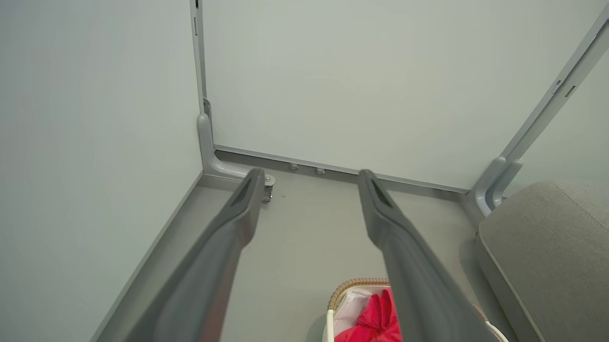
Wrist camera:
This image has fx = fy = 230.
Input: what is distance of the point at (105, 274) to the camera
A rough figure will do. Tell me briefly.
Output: 32 centimetres from the camera.
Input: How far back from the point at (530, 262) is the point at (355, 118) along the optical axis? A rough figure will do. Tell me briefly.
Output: Just about 21 centimetres.
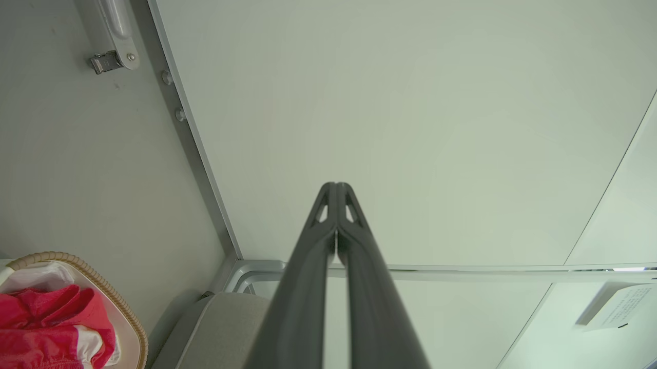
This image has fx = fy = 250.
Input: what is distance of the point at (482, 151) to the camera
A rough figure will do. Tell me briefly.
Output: 59 centimetres from the camera.
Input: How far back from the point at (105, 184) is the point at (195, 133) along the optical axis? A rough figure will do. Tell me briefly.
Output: Just about 17 centimetres.
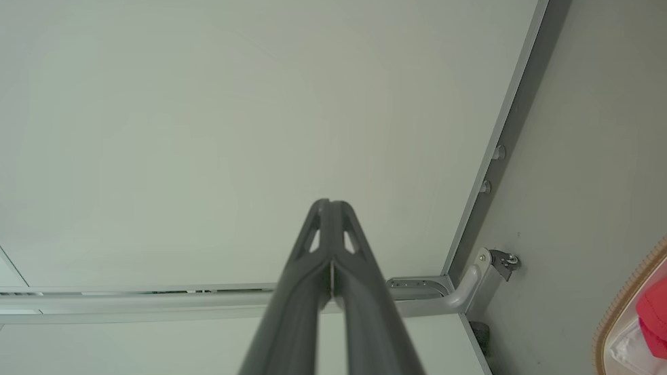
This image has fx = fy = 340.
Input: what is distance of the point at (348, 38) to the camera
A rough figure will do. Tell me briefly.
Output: 54 centimetres from the camera.
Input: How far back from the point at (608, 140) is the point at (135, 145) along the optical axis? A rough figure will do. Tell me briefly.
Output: Just about 11 centimetres.
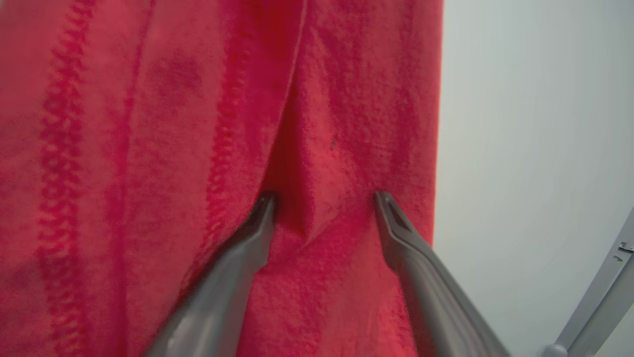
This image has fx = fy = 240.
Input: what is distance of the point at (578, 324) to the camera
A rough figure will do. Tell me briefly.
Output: 43 centimetres from the camera.
